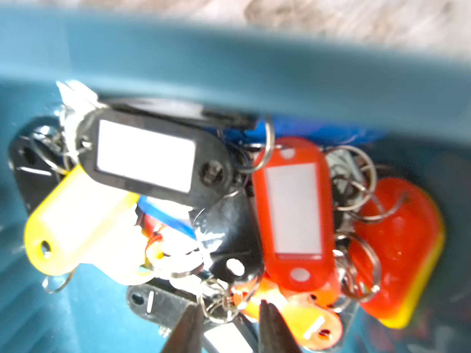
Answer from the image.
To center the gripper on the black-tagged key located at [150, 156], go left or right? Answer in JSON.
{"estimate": "left"}
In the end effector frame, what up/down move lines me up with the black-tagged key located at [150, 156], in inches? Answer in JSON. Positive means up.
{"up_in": 2.3}
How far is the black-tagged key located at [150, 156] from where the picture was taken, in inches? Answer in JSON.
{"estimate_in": 2.9}
